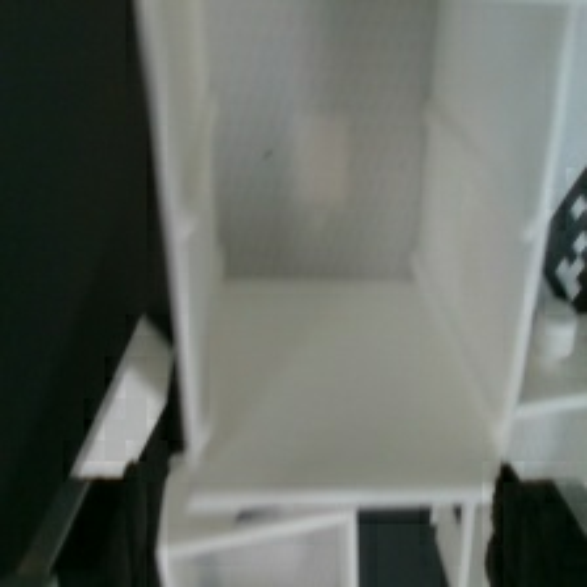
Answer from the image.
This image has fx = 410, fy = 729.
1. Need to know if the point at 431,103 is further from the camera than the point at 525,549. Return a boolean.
true
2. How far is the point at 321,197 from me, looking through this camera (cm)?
21.8 cm, roughly.
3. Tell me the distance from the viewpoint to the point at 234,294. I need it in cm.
About 21.7 cm.
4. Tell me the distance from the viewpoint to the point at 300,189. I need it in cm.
About 21.6 cm.
